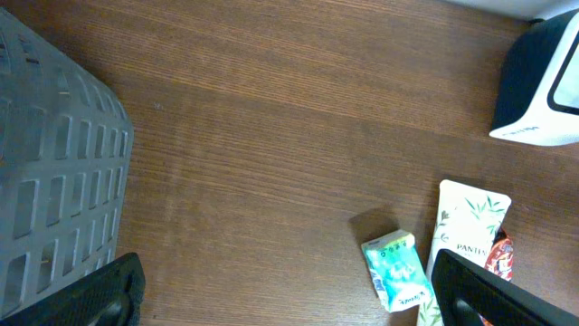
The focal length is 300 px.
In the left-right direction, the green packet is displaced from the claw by 115 millimetres to the right.
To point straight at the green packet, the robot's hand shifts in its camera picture down.
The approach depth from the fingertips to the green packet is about 141 millimetres.
